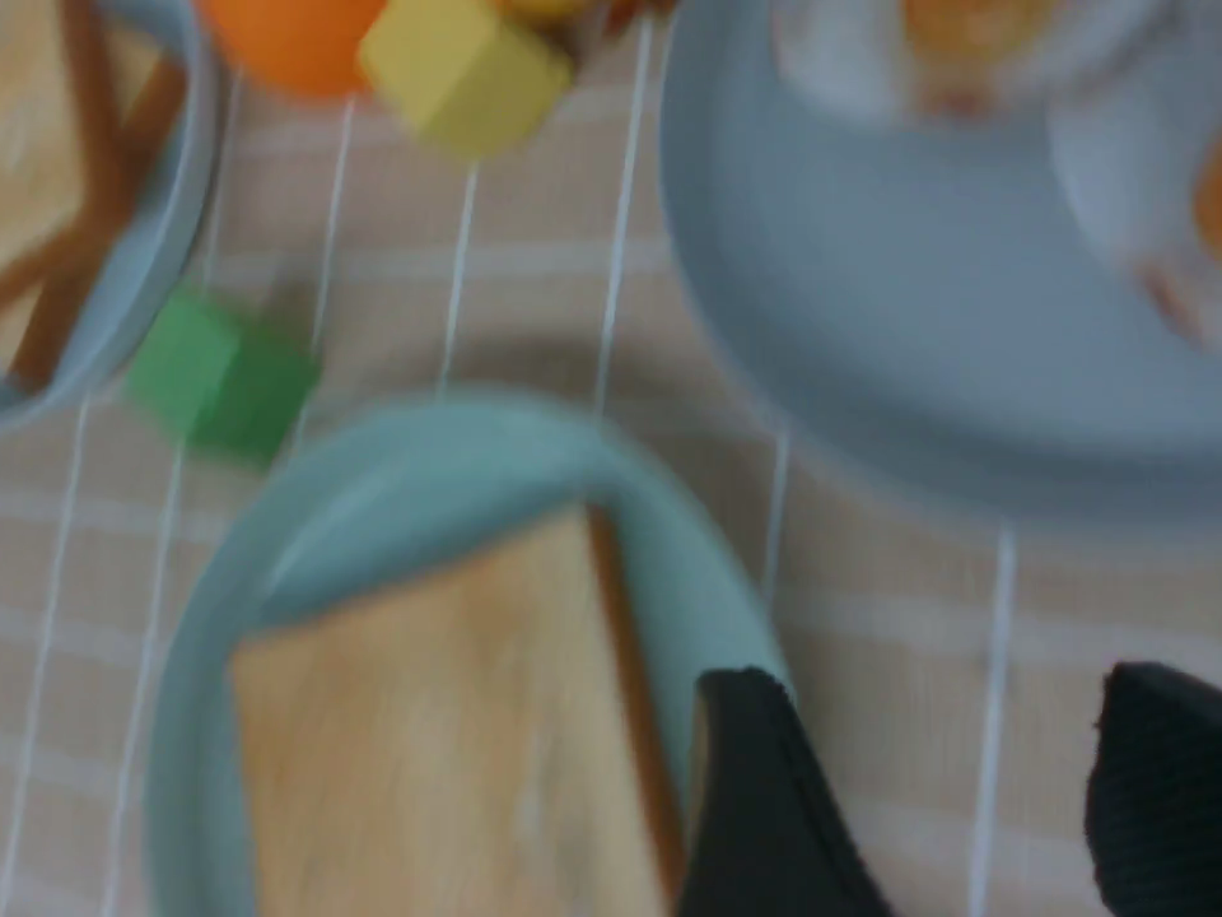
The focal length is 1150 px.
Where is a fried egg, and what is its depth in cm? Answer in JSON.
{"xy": [900, 61], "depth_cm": 26.3}
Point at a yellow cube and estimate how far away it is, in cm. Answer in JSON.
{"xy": [470, 78], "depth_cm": 29.5}
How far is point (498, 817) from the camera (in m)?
0.271
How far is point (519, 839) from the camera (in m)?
0.267
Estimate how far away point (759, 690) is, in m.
0.104
